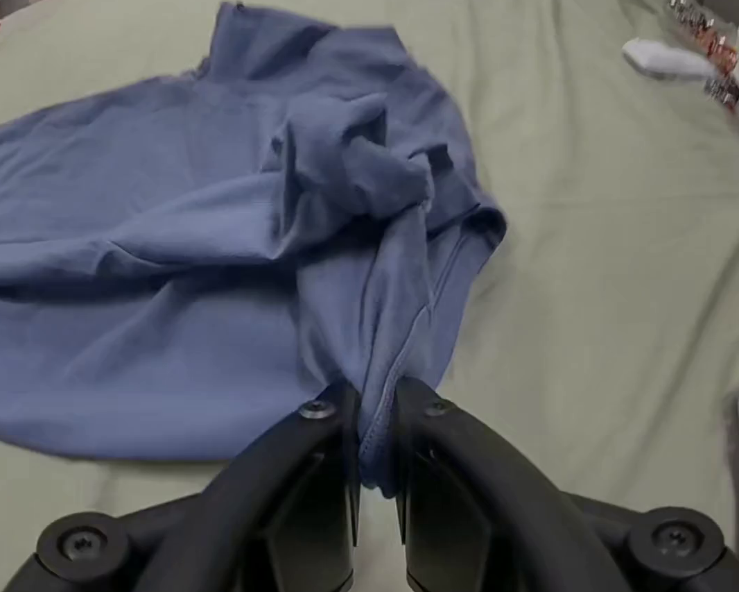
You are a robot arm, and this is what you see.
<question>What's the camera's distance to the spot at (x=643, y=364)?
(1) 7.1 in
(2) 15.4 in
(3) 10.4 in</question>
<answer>(1) 7.1 in</answer>
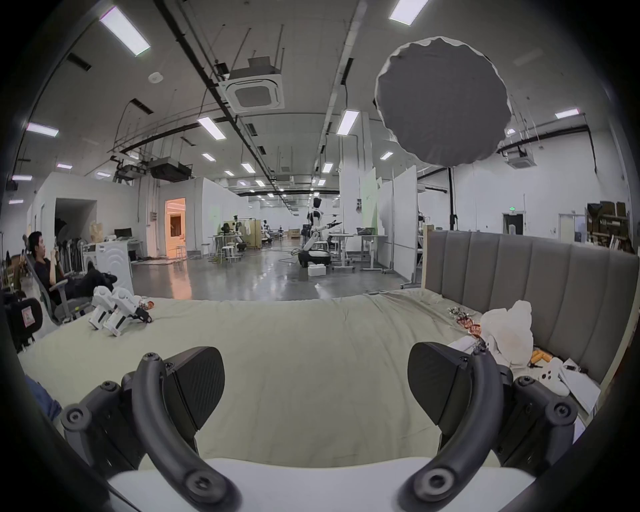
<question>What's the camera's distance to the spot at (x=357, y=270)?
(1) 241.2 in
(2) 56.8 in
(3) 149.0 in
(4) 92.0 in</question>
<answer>(3) 149.0 in</answer>
